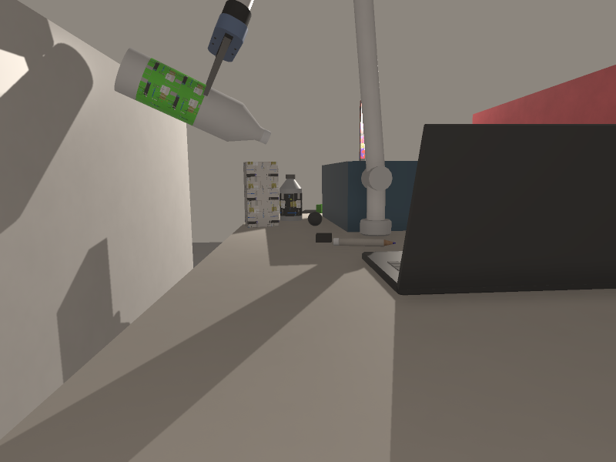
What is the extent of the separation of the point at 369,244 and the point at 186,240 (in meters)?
0.835

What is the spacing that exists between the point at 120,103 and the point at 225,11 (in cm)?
30.8

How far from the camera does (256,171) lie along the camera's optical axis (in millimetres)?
1062

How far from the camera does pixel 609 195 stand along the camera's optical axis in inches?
16.31

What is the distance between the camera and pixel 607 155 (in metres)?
0.391

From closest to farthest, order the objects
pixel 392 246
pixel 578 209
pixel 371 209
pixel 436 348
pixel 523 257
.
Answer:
1. pixel 436 348
2. pixel 578 209
3. pixel 523 257
4. pixel 392 246
5. pixel 371 209

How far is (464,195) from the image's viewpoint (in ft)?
1.319

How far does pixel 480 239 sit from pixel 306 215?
0.989 m

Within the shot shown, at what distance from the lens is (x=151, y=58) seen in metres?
0.773

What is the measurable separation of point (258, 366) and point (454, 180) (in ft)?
0.831

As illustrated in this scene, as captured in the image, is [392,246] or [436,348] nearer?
[436,348]

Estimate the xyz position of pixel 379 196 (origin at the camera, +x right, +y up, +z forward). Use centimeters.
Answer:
(16.2, 7.7, 90.4)

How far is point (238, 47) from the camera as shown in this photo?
819mm

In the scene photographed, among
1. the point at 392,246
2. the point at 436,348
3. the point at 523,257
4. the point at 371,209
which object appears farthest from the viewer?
the point at 371,209

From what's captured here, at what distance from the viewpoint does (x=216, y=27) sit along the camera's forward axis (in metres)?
0.766

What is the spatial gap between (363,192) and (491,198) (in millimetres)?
566

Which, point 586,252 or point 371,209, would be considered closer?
point 586,252

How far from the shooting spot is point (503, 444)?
20.7cm

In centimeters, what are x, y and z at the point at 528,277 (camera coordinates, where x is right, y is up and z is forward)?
(25.4, -5.4, 46.4)

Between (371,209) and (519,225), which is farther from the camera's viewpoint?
(371,209)

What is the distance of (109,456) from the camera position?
0.201m

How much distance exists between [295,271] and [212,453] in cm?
38.6

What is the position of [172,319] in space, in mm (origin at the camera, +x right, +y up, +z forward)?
(-132, -86, 391)
